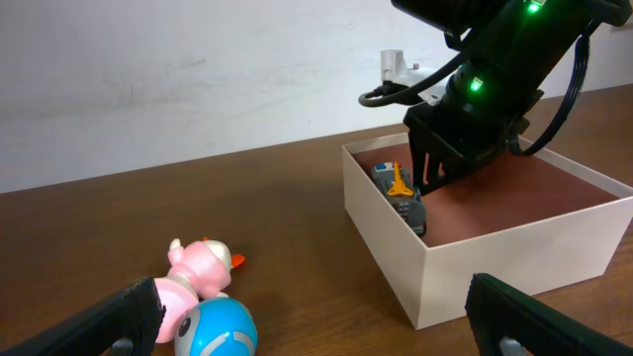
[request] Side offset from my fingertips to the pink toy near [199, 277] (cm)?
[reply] left 10.9 centimeters
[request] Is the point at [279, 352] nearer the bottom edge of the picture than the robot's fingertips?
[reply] yes
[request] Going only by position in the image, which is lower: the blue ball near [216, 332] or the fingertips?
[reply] the blue ball near [216, 332]
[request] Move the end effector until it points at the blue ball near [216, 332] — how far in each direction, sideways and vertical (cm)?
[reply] left 6.9 centimeters; down 12.0 centimeters
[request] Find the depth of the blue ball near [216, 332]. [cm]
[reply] 22.0 centimeters
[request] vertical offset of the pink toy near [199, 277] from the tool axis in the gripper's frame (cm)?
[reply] down 14.1 centimeters
